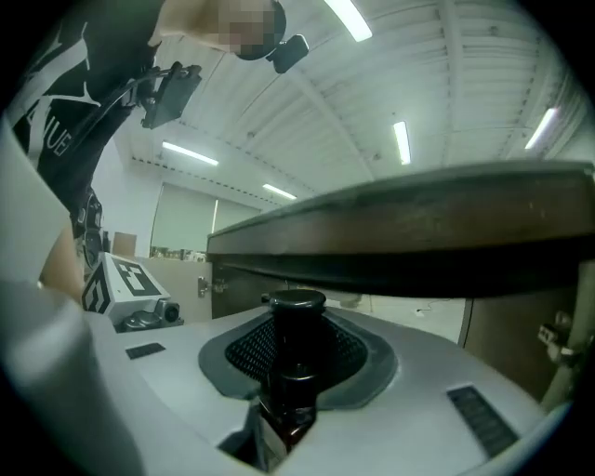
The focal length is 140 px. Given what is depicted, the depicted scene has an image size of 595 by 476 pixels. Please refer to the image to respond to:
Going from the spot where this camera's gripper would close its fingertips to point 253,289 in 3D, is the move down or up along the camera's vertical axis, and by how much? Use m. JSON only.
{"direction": "down", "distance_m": 0.164}

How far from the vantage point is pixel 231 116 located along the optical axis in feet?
5.765

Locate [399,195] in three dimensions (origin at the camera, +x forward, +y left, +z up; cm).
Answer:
(9.6, -8.1, 3.3)

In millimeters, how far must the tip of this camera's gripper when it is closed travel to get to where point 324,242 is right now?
66

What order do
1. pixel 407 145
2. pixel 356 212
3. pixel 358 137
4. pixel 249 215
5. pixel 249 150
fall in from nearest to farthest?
pixel 356 212 → pixel 407 145 → pixel 358 137 → pixel 249 150 → pixel 249 215

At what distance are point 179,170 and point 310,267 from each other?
4.810 meters

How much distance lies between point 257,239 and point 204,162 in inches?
155.43

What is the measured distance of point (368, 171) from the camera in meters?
2.907

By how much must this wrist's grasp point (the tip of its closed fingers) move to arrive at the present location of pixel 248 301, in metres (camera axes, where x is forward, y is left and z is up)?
(0.421, 0.195, -0.210)

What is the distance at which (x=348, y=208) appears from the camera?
0.409ft

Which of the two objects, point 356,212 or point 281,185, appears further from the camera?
point 281,185

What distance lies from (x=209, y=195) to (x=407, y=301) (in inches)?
219.00

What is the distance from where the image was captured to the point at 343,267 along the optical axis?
0.126 metres

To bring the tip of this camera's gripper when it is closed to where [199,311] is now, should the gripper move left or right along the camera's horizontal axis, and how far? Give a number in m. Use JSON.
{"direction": "left", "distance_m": 0.310}

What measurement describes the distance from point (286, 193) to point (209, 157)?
2238 mm

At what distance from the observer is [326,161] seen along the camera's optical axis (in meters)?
2.966

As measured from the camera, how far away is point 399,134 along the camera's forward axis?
5.240ft

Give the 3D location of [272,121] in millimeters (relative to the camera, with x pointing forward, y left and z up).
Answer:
(1935, 420, 1935)

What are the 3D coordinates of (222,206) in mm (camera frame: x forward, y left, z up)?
(4278, 2497, 1009)

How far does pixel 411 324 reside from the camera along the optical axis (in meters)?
1.052

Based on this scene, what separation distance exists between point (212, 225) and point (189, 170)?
5.857ft

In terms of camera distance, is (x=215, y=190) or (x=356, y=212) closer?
(x=356, y=212)

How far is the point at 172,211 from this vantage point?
10.383ft

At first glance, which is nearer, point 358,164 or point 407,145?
point 407,145

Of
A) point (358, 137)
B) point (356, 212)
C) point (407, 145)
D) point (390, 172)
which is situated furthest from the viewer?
point (390, 172)

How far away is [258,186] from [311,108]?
2975 mm

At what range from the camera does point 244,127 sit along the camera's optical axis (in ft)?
6.661
